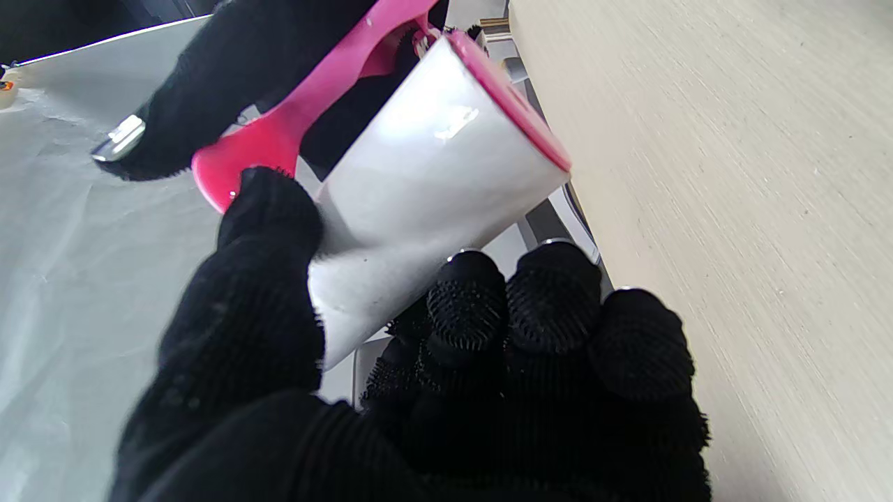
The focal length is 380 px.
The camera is 213 millimeters above the table.
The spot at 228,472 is 243 millimeters above the table.
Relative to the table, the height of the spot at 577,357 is 185 millimeters.
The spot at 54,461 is 724 millimeters above the table.
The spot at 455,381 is 215 millimeters above the table.
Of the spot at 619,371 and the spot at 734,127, the spot at 619,371 is higher.
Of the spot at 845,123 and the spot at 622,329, the spot at 845,123 is lower.
